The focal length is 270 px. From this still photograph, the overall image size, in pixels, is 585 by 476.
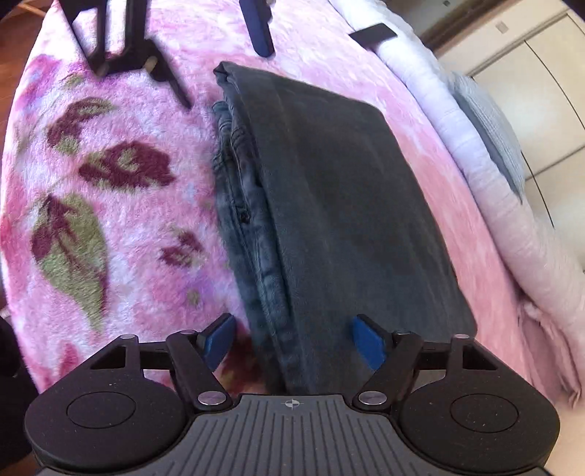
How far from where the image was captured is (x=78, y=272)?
112 mm

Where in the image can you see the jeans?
(336, 204)

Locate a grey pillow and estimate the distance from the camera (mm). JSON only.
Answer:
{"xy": [490, 124], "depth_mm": 522}

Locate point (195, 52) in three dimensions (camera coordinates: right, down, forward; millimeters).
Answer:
(-96, -216, 224)

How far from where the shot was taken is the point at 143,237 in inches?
5.48

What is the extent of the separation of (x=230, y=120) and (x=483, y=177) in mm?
646

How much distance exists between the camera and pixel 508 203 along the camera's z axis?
1.623ft

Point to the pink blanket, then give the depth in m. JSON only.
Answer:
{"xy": [91, 190], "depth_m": 0.129}

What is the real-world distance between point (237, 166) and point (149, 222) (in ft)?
0.218

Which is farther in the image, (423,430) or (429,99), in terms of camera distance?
(429,99)

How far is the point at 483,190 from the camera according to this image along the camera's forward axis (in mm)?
533

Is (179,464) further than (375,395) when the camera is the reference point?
No

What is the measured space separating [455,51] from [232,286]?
2168 millimetres

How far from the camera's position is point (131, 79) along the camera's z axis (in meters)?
0.166

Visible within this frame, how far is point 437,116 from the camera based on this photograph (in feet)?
1.826

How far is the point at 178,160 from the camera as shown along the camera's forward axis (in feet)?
0.552

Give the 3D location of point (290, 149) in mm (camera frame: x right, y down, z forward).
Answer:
(5, -75, 189)

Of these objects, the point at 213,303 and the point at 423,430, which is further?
the point at 213,303

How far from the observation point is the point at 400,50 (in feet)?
1.793
